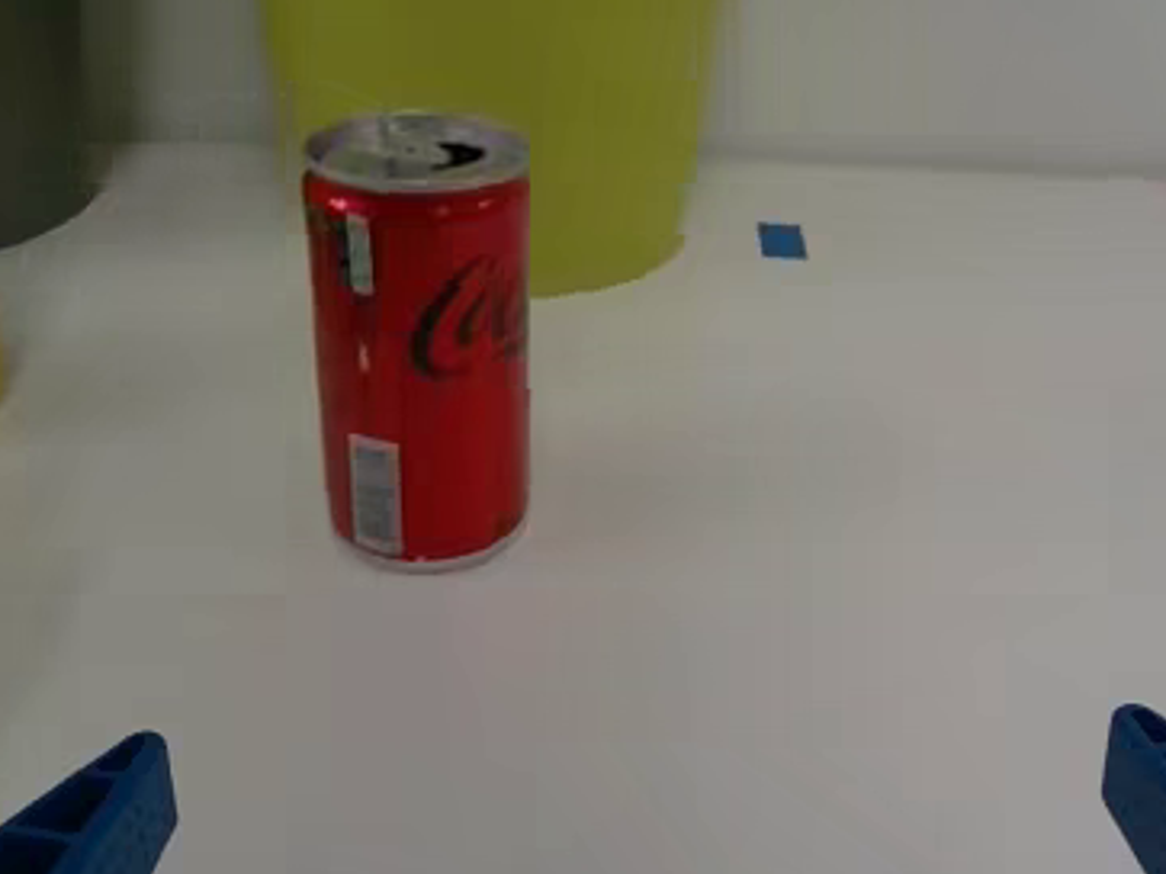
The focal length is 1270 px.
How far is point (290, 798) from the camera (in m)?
0.26
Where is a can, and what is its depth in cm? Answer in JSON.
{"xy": [419, 255], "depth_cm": 27.6}
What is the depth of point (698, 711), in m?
0.28
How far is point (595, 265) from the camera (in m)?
0.47
